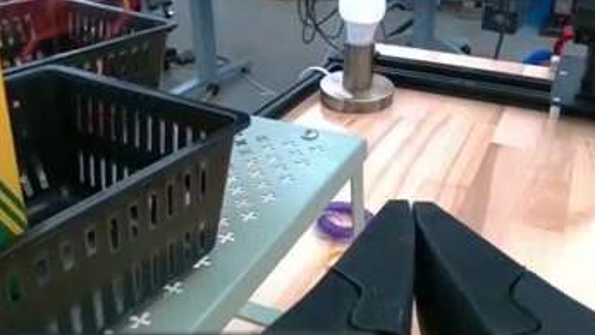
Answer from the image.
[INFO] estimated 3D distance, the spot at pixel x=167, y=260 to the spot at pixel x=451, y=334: 131 mm
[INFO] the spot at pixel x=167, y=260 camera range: 191 mm
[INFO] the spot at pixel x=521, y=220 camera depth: 482 mm
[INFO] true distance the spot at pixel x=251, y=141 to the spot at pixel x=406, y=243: 220 mm
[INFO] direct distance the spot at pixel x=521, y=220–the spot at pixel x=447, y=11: 3227 mm
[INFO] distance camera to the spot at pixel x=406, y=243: 85 mm
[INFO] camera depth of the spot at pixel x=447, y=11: 3436 mm
